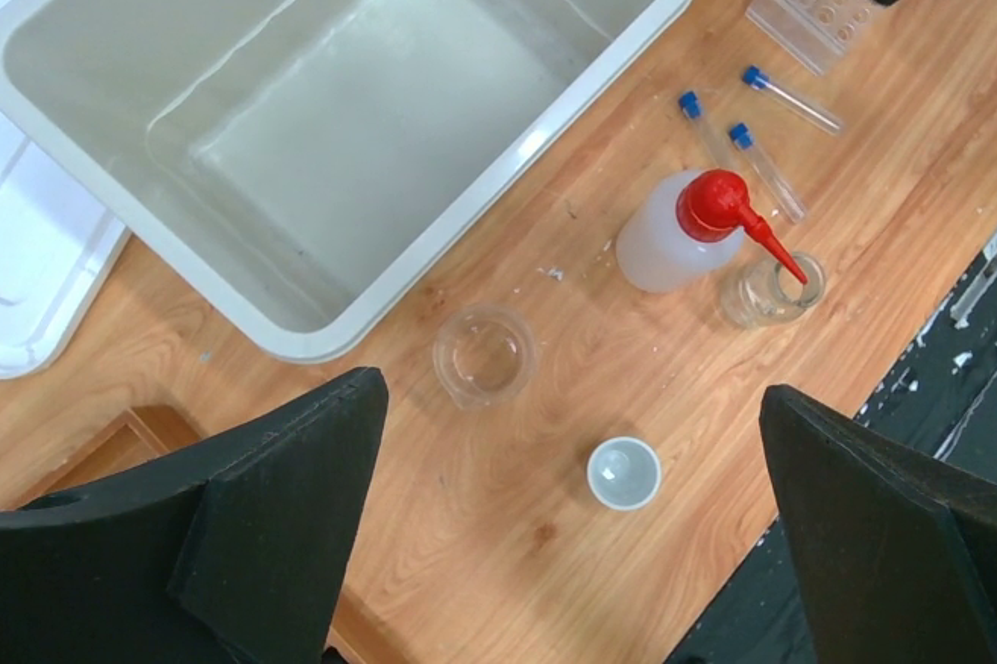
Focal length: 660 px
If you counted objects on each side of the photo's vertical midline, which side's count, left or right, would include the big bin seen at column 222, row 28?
Left.
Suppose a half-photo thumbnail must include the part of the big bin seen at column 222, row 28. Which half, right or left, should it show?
Left.
